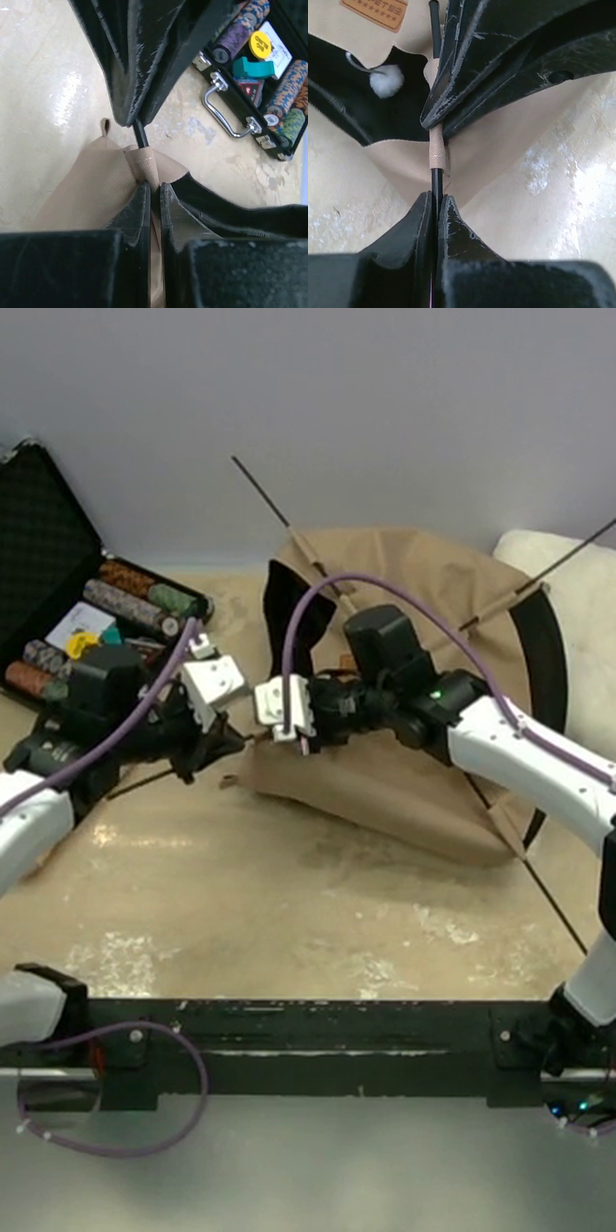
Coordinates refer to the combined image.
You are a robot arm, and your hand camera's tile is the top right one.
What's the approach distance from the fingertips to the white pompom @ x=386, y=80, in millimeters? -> approx. 166mm
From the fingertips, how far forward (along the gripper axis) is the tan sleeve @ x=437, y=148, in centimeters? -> approx. 1.6cm
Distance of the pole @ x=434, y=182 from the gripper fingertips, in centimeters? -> approx. 1.3cm
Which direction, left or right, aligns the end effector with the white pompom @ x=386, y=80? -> left
